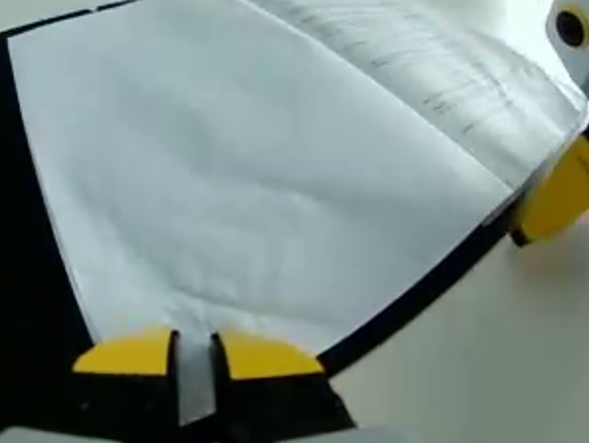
Which of pixel (329,362) and pixel (44,46) is the camera farther from? I think pixel (44,46).
What's the distance to pixel (497,107) from the camera position? [centimetres] That's 23.3 centimetres.
Is pixel (285,50) more remote from the camera than pixel (352,250)? Yes or no? yes
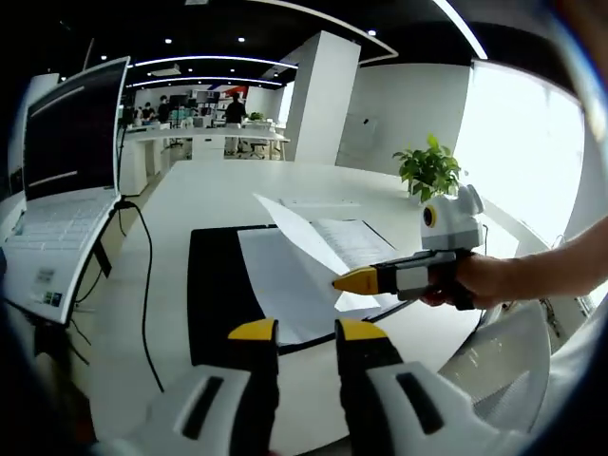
Which of pixel (287,386) and the folder at (214,285) is the camera farther from? I think the folder at (214,285).
What's the distance to pixel (382,256) from the camera position? [centimetres] That's 45.0 centimetres.
Is pixel (295,101) more remote from the camera than pixel (300,182)? Yes or no? yes
